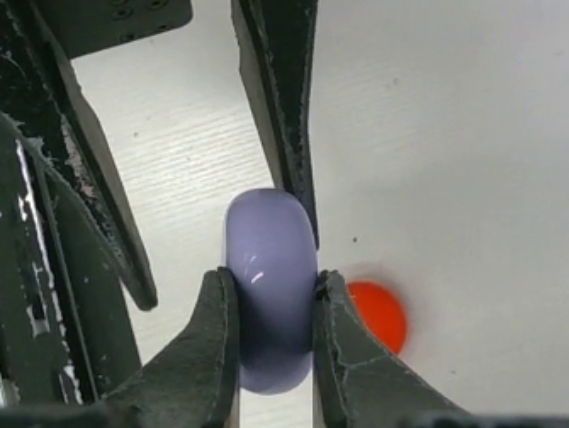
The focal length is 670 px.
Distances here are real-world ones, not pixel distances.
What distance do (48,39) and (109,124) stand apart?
26.8 cm

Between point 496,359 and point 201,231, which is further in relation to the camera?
point 201,231

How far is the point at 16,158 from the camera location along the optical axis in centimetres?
41.6

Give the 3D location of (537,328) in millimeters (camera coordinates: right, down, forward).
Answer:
(136, 62, 354)

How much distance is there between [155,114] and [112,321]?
0.128m

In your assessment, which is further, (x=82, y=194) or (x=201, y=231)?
(x=201, y=231)

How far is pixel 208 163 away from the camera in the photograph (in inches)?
15.55

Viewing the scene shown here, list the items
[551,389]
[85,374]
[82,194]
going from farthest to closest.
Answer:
[85,374], [551,389], [82,194]

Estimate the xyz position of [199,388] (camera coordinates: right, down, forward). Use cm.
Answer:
(-1.1, 2.2, 8.4)

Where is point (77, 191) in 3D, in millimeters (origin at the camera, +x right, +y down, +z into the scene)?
(-49, -5, 157)

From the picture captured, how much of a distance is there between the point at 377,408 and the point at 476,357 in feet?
0.994

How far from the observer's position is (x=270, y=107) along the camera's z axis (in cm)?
16.1

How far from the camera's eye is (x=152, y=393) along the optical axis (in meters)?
0.081

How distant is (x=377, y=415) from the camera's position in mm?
73

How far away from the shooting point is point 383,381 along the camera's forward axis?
8.6cm

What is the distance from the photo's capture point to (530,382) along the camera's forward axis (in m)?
0.352

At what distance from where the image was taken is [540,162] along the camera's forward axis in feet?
1.183

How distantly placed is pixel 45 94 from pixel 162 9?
5.6 centimetres

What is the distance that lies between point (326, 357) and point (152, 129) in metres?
0.327

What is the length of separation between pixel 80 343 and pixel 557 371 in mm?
274

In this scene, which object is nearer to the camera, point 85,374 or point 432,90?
point 432,90

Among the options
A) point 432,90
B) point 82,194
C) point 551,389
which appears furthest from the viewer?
point 432,90

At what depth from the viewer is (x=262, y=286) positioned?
0.138m
